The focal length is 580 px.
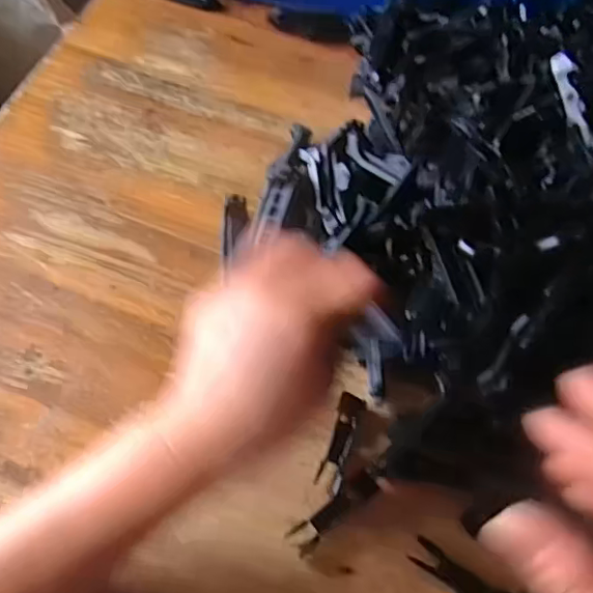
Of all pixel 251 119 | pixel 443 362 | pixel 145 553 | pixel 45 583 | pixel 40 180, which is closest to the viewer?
pixel 45 583

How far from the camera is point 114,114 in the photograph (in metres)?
0.424

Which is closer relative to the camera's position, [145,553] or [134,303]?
[145,553]

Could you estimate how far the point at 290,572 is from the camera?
290 mm

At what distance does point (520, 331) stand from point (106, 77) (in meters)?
0.344

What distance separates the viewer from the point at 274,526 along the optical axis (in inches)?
11.80

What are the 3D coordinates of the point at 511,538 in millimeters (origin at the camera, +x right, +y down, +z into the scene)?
(74, 85, 211)

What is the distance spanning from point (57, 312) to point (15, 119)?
165mm

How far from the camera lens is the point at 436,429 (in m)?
0.332

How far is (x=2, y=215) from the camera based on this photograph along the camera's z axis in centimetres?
36.8

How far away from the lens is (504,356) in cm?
33.1

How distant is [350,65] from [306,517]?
346mm

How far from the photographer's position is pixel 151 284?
35.8 cm

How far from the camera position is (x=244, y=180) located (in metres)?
0.413

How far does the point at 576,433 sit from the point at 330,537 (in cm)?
14.3

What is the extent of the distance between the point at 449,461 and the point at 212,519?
0.435 feet

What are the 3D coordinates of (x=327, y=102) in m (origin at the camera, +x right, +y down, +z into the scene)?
(0.022, -0.149, 0.460)

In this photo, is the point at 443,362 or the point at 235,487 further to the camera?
the point at 443,362

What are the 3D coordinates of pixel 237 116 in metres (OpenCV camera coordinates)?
(-0.045, -0.135, 0.440)

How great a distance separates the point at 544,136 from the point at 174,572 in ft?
1.027

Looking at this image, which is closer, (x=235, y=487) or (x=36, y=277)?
(x=235, y=487)

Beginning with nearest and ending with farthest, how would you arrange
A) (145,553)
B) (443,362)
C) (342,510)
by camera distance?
(145,553)
(342,510)
(443,362)

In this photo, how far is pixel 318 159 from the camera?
40.3cm
